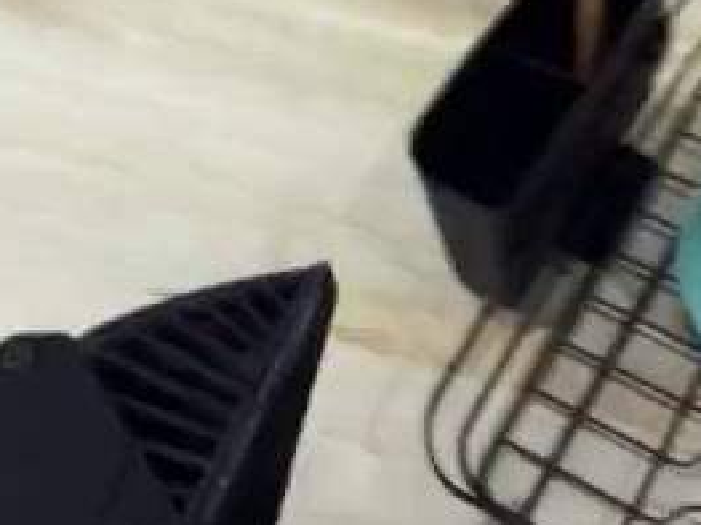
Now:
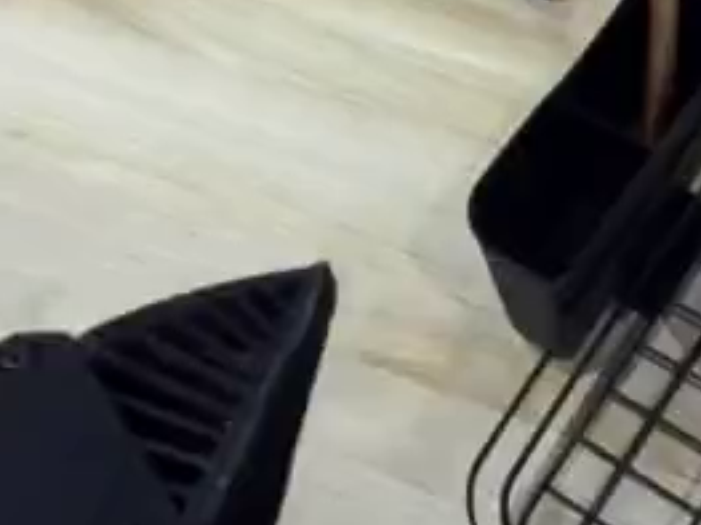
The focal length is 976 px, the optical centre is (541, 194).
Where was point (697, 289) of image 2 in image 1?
[640, 242]
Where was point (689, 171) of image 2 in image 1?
[623, 118]
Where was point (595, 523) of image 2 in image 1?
[556, 473]
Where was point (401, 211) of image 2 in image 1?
[337, 182]
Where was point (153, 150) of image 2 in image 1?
[74, 135]
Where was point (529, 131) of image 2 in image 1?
[467, 71]
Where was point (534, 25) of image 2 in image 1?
out of view
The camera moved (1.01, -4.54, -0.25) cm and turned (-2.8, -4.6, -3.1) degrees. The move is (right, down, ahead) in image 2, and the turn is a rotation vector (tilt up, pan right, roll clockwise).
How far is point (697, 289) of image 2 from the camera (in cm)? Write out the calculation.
Match in image 1: (640, 242)
Lens distortion: small
Corrected for the turn = (640, 242) rotated by (2.8, 4.6, 3.1) degrees = (718, 202)
Disparity in y = 202 - 289 = -87 px
Pixels from centre = 202 - 194 = 8 px
Depth = (focal length * move down - pixels from centre * move ahead) / disparity = (976 * (-4.54) - 8 * (-0.25)) / (-87) = (-4431.04 - (-2)) / (-87) = -4429.04 / (-87) = 50.9 cm
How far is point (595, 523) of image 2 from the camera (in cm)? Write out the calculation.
Match in image 1: (556, 473)
Lens distortion: small
Corrected for the turn = (556, 473) rotated by (2.8, 4.6, 3.1) degrees = (620, 426)
Disparity in y = 426 - 523 = -97 px
Pixels from centre = 426 - 194 = 232 px
Depth = (focal length * move down - pixels from centre * move ahead) / disparity = (976 * (-4.54) - 232 * (-0.25)) / (-97) = (-4431.04 - (-58)) / (-97) = -4373.04 / (-97) = 45.1 cm
